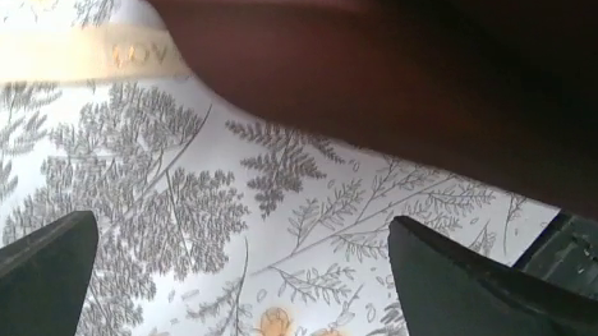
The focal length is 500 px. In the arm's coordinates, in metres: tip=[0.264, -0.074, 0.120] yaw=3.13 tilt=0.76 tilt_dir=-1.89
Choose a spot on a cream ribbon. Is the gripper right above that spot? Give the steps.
Cream ribbon: at (109, 51)
Spot straight below the gripper: (186, 169)
Offset right in the picture ≈ -0.035 m
Offset up in the picture ≈ 0.057 m
Picture right, in the arm's axes = (cos(yaw), sin(yaw)) = (cos(3.13), sin(3.13)) = (-1.000, 0.012)
Picture up, in the arm's axes = (-sin(yaw), cos(yaw)) = (-0.012, -1.000)
Move = offset right × picture right + offset up × picture up = -0.035 × (-1.000, 0.012) + 0.057 × (-0.012, -1.000) = (0.034, -0.057) m
New position = tip + move = (0.264, -0.074) + (0.034, -0.057) = (0.298, -0.131) m
Length of the move = √(0.034² + (-0.057)²) = 0.066 m
Lined up (within 0.02 m)? 0.066 ≥ 0.02, so no
